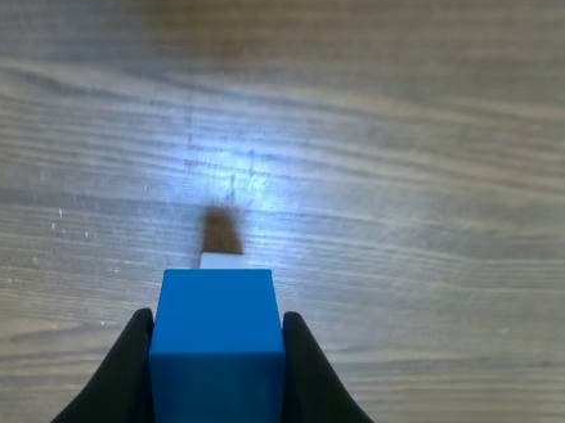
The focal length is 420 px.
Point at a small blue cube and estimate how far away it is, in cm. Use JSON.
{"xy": [216, 347], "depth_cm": 7.8}
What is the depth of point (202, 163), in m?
0.24
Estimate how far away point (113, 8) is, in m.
0.21
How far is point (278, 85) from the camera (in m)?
0.22
